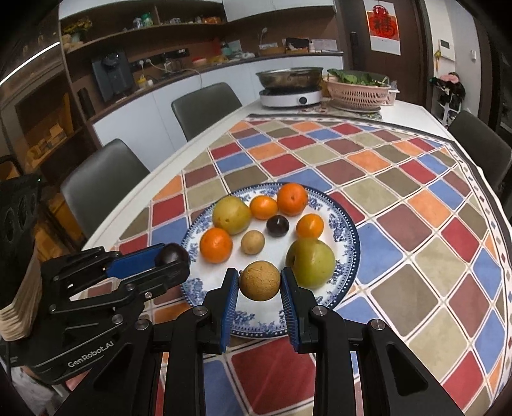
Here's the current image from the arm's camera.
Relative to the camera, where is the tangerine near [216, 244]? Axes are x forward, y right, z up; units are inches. (8.2, -1.8, -1.0)
